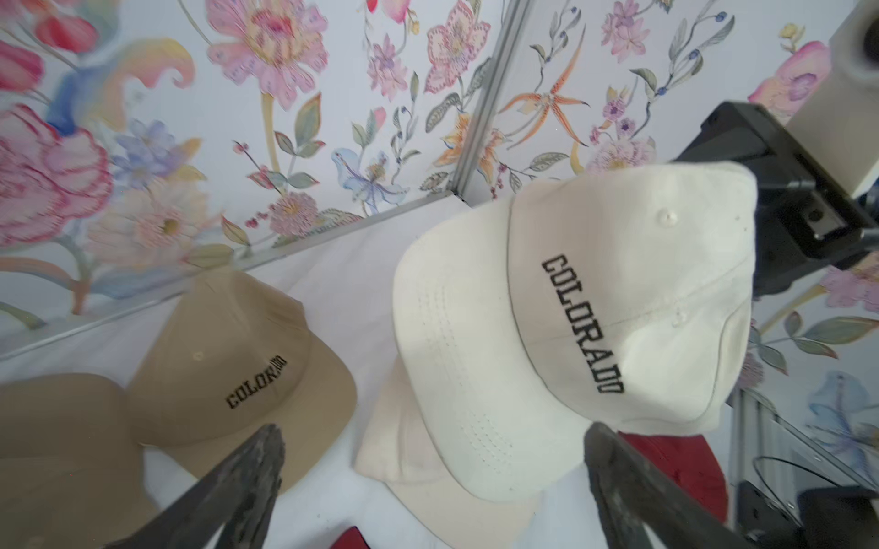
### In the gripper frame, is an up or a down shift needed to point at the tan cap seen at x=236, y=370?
down

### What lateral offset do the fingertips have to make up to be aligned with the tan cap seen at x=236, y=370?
0.196 m to the left

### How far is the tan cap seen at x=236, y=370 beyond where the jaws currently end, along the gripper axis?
0.166 m

